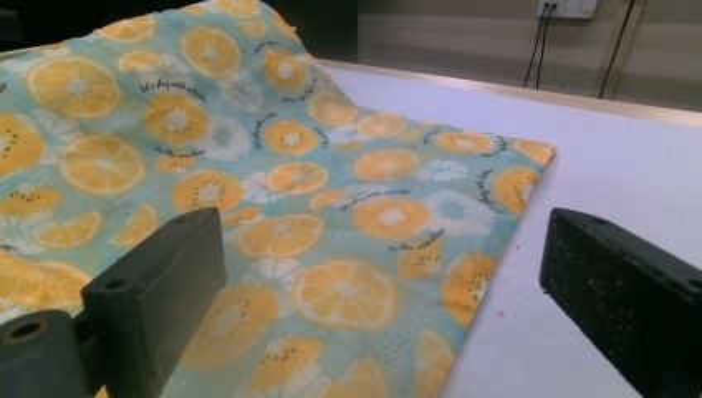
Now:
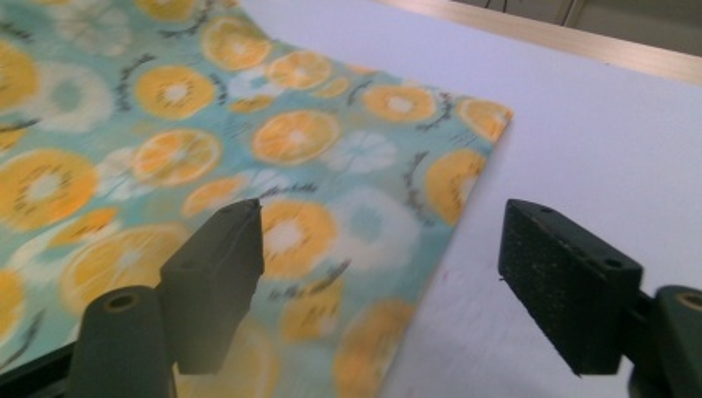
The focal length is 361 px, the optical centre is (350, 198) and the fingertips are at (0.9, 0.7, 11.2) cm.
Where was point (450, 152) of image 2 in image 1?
[511, 169]
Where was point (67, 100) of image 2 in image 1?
[222, 139]
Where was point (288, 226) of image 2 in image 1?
[393, 211]
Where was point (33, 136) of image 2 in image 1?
[202, 161]
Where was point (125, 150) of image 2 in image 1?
[259, 173]
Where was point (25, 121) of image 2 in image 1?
[197, 151]
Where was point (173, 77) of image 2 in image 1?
[289, 128]
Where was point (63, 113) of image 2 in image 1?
[219, 147]
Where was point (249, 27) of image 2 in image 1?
[341, 97]
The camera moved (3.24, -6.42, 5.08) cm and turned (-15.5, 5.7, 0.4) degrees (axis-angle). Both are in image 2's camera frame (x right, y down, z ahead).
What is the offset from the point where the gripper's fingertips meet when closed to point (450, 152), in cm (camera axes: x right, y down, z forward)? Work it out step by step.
Match in image 1: (511, 169)
Lens distortion: small
Without the rotation = (511, 169) rotated by (15.5, -5.7, -0.4) degrees = (477, 68)
Shift in y = 68 - 152 = -84 px
Pixels from centre = 68 - 198 = -130 px
Depth = (focal length * move down - pixels from centre * move ahead) / shift = (361 * (-6.42) - (-130) * 5.08) / (-84) = (-2317.62 - (-660.4)) / (-84) = -1657.22 / (-84) = 19.7 cm
Right of the camera = (x - centre x) * depth / focal length = (450 - 350) * 19.7 / 361 = 5.5 cm
Down from the camera = (y - centre y) * depth / focal length = (152 - 198) * 19.7 / 361 = -2.5 cm
From the fingertips = (right, down, depth) - fingertips = (5.5, -2.5, 19.7) - (0.9, 0.7, 11.2) = (4.6, -3.2, 8.5) cm
Is that point where the fingertips would close? no
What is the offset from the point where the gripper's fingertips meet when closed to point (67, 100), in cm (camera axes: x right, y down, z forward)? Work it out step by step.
Match in image 1: (222, 139)
Lens distortion: small
Without the rotation = (222, 139) rotated by (15.5, -5.7, -0.4) degrees = (165, 27)
Shift in x = 165 - 67 = 98 px
Pixels from centre = 165 - 350 = -185 px
Depth = (focal length * move right - pixels from centre * move ahead) / shift = (361 * 3.24 - (-185) * 5.08) / 98 = (1169.64 - (-939.8)) / 98 = 2109.44 / 98 = 21.5 cm
Right of the camera ~ -17.1 cm
Down from the camera ~ -5.9 cm
From the fingertips = (right, down, depth) - fingertips = (-17.1, -5.9, 21.5) - (0.9, 0.7, 11.2) = (-18.0, -6.6, 10.3) cm
Is that point where the fingertips would close? no
